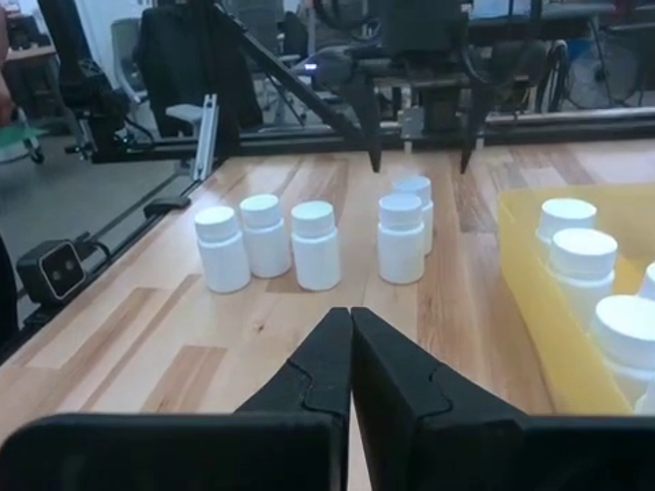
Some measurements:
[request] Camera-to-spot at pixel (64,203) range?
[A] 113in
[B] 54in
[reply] [A]
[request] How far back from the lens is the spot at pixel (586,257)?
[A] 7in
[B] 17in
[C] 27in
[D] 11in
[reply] [D]
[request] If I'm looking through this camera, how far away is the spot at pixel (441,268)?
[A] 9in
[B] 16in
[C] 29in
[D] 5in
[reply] [B]
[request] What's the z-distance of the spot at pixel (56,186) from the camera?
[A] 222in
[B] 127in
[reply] [B]
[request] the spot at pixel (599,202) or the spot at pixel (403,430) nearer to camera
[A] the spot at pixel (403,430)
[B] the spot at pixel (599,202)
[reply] [A]
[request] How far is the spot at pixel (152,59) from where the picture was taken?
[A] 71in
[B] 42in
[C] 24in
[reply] [A]
